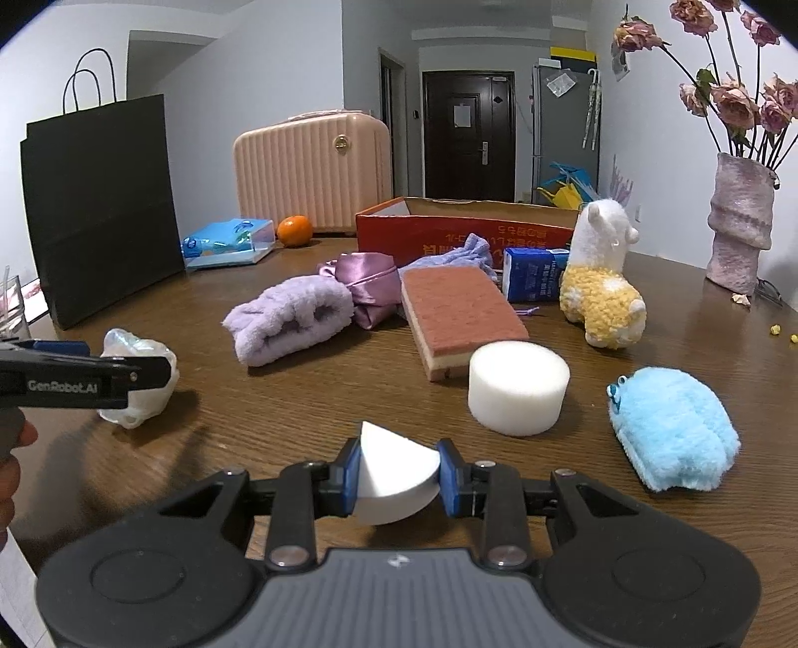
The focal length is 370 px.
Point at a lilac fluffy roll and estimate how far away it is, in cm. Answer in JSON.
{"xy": [298, 313], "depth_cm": 26.5}
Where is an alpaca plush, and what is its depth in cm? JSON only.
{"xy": [597, 295], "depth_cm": 26.9}
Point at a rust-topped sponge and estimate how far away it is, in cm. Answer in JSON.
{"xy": [455, 311], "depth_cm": 25.4}
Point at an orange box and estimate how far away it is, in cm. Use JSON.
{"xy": [408, 230], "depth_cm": 43.7}
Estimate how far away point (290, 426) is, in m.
0.213
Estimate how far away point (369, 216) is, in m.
0.441
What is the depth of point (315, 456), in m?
0.192
